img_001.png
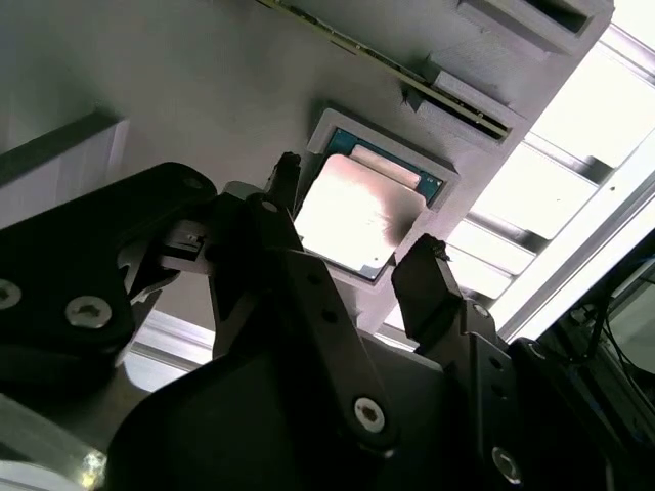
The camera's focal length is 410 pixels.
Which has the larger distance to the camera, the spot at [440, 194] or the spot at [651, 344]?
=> The spot at [651, 344] sits farther back.
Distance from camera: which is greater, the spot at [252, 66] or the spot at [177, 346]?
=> The spot at [177, 346], by depth.
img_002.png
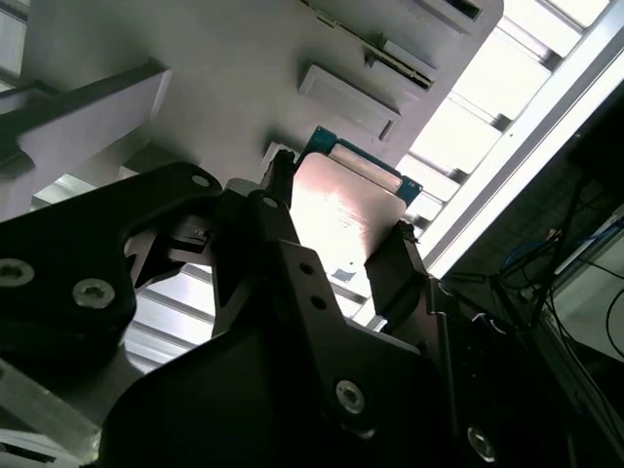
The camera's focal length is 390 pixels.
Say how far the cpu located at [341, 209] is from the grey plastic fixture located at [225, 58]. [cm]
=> I get 12.6 cm.
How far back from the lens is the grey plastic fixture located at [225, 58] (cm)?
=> Its depth is about 21.1 cm.
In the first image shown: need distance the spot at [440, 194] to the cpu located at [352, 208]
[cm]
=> approx 3.5 cm
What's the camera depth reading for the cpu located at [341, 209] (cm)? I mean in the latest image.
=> Somewhere near 14.1 cm.
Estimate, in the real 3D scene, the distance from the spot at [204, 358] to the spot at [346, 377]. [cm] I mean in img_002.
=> 2.4 cm or so.
